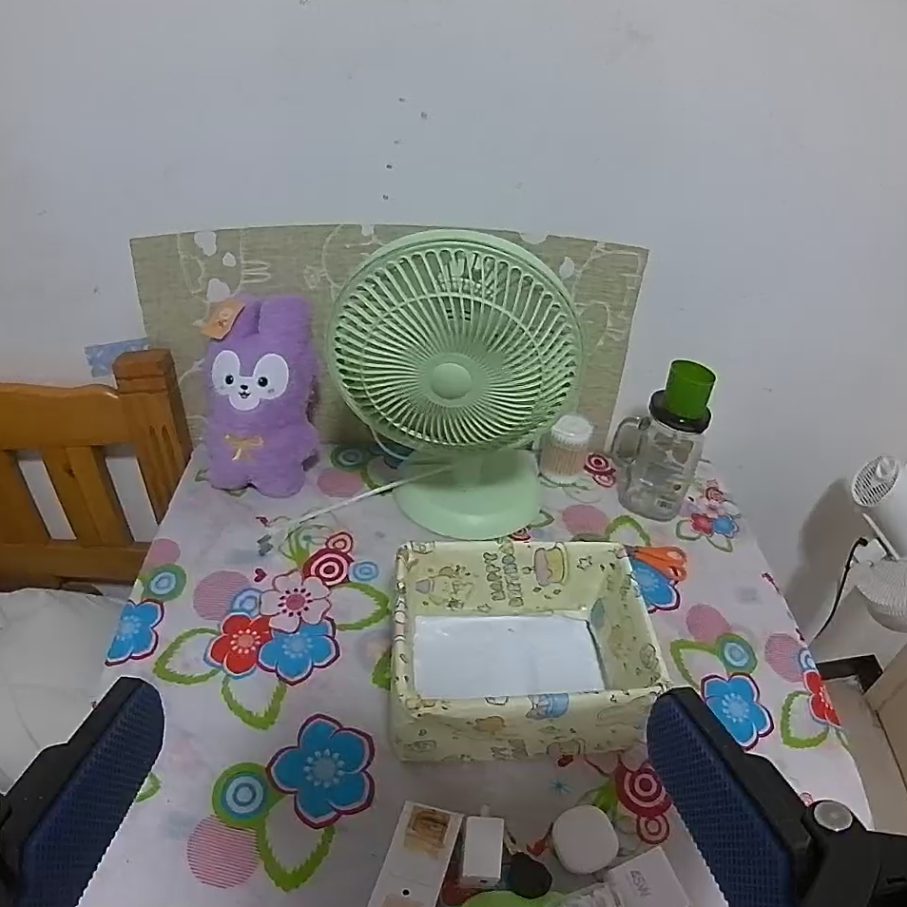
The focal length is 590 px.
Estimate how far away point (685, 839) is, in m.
0.369
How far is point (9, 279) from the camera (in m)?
0.575
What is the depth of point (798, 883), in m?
0.054
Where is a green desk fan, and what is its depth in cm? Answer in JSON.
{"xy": [454, 333], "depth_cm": 42.7}
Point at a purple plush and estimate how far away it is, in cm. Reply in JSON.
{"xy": [260, 436], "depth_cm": 62.3}
